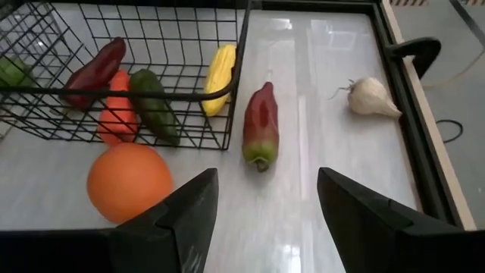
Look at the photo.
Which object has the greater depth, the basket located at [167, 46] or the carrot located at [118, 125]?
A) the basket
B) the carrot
A
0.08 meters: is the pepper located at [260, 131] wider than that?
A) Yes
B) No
B
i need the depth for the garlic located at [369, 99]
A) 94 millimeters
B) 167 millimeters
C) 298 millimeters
C
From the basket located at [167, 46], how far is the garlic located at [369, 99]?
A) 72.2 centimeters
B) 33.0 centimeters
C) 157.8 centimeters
B
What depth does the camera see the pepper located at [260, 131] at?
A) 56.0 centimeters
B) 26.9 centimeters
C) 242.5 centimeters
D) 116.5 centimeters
B
